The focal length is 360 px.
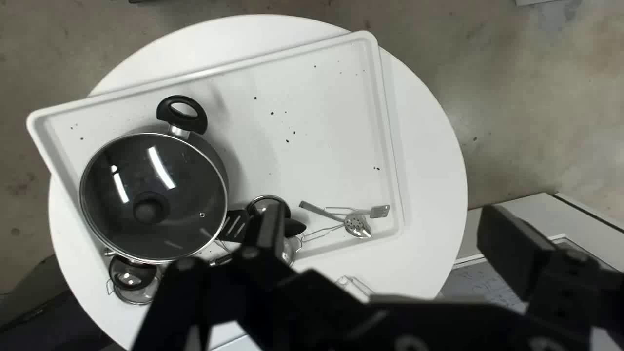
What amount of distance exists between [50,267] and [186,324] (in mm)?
1765

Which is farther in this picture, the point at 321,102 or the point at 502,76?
the point at 502,76

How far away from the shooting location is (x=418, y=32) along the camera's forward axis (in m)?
1.448

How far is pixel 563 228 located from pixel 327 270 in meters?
1.198

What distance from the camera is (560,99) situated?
1.631m

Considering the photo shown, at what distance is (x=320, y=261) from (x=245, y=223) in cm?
20.3

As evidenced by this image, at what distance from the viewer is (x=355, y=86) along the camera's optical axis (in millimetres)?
716

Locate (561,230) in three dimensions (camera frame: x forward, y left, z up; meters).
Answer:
(1.484, -1.027, -0.222)

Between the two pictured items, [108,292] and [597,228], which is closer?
[108,292]

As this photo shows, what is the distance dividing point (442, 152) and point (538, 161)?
49.13 inches

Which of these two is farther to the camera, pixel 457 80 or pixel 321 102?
pixel 457 80

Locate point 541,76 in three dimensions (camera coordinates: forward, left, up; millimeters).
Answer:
(1580, -1006, 442)

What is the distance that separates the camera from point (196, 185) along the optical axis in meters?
0.695

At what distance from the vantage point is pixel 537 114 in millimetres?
1642

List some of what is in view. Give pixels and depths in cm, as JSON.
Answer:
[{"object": "black spatula", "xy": [236, 225], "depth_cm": 73.7}, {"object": "loop handle", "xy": [183, 112], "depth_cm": 62.1}]

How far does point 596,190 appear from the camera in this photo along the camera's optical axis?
1.829 metres

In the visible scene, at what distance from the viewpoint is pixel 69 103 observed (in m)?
0.653

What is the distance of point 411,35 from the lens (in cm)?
144.9
